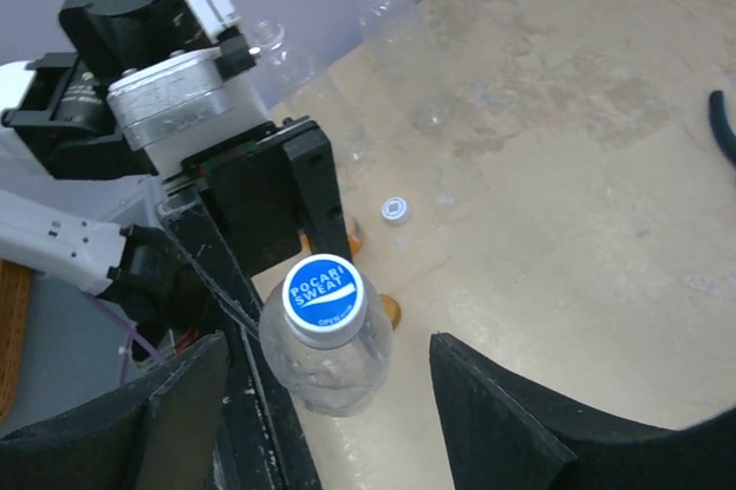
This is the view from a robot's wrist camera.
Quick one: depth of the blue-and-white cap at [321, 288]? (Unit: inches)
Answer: 7.2 in.
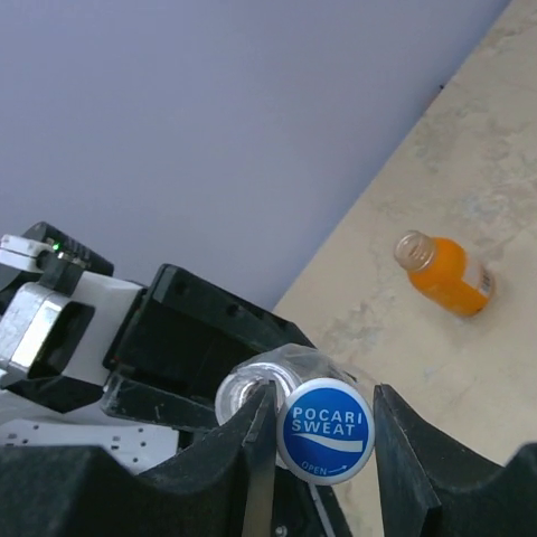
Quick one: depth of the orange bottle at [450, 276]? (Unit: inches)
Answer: 19.0 in.
